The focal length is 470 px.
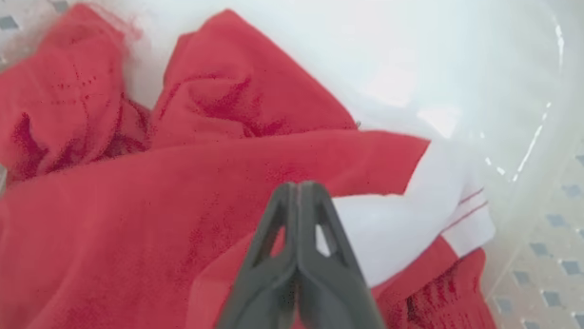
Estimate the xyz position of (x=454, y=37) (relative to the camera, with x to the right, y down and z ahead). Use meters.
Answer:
(0.066, -0.051, 0.185)

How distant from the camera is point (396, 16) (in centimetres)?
18.8

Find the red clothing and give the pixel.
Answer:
[94,276]

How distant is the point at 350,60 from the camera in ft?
0.624

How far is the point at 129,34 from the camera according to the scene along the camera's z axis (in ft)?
0.601

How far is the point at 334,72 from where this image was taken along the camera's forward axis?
7.49 inches

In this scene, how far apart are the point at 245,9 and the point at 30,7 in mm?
78

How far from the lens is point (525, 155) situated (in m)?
0.173

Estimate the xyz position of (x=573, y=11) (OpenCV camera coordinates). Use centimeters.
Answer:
(10.1, -5.5, 16.1)

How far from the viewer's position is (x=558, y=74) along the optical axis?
0.550ft

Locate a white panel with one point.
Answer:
(410, 217)

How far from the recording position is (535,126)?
17.2 centimetres

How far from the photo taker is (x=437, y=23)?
0.611 feet
